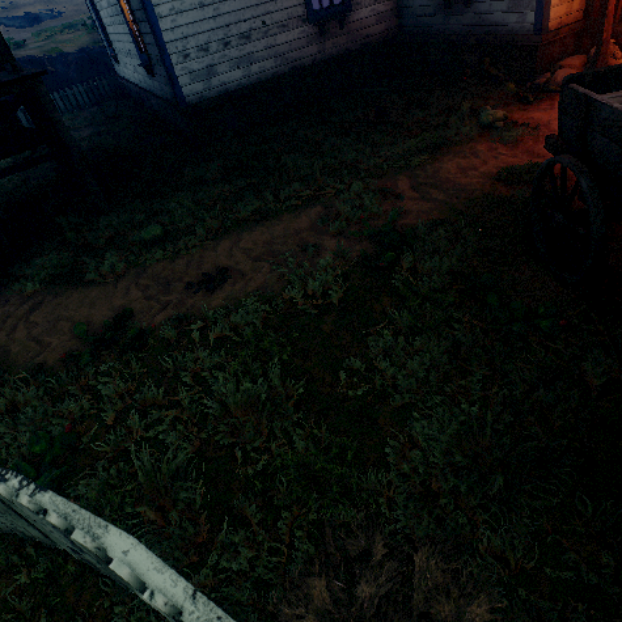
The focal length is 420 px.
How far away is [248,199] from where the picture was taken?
653 centimetres

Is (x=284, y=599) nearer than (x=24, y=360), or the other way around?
(x=284, y=599)

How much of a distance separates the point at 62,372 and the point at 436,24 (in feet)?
33.7

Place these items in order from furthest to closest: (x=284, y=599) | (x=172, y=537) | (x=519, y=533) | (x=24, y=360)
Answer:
(x=24, y=360), (x=172, y=537), (x=519, y=533), (x=284, y=599)

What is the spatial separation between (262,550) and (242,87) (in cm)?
910

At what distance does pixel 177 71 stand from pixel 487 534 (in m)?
9.24

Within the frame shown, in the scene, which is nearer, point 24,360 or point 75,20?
point 24,360

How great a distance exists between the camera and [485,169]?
5.95 meters

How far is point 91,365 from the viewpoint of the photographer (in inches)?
169

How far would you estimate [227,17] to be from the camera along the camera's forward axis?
319 inches

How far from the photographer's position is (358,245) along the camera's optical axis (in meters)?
5.11

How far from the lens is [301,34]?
9.02m

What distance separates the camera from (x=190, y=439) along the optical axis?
353 cm

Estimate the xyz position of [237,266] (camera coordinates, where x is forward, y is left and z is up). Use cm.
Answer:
(531, 95, 60)

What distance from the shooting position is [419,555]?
8.02 ft

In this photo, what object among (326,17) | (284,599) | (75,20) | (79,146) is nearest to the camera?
(284,599)

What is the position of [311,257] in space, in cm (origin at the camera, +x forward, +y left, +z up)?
(517, 1, 70)

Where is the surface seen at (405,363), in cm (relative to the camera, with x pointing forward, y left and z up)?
(366, -80, -42)

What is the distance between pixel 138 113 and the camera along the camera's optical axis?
1349 centimetres

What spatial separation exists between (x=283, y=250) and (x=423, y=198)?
210 cm

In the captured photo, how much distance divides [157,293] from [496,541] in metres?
4.28

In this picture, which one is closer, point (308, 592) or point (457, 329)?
point (308, 592)

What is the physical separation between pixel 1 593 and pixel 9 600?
20 centimetres
